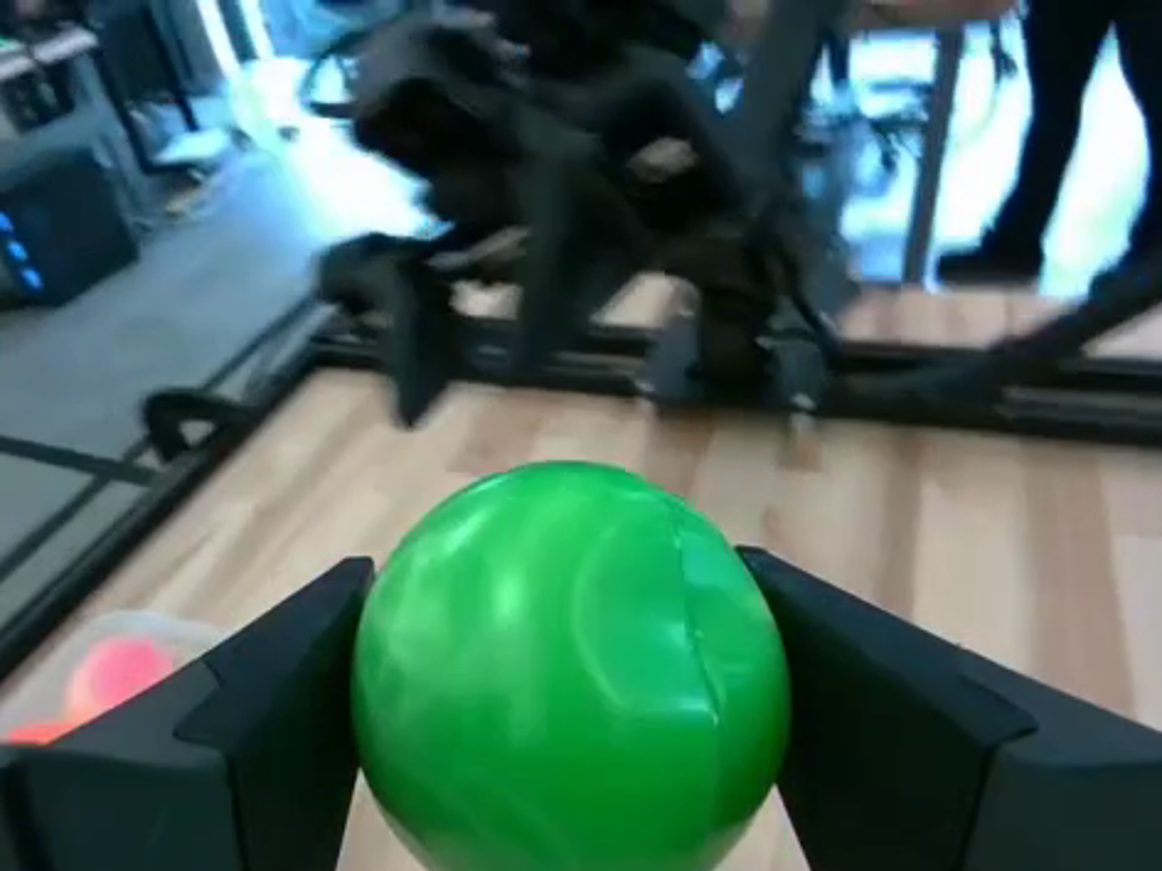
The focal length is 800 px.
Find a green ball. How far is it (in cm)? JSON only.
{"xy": [574, 687], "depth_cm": 6.9}
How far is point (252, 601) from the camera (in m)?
0.509
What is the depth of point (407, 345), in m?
0.309
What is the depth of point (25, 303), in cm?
336.1
